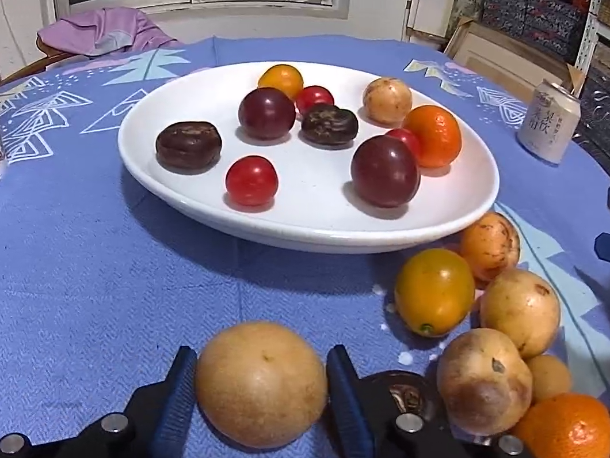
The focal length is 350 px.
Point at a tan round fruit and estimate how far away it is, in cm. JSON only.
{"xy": [260, 379], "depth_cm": 10.1}
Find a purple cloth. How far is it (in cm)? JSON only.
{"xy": [100, 31], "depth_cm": 77.7}
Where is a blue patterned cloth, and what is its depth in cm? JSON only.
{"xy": [65, 288], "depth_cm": 15.9}
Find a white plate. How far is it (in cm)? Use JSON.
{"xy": [315, 212], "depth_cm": 19.1}
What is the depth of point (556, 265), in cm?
18.7
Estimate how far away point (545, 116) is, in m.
0.27
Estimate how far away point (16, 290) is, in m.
0.16
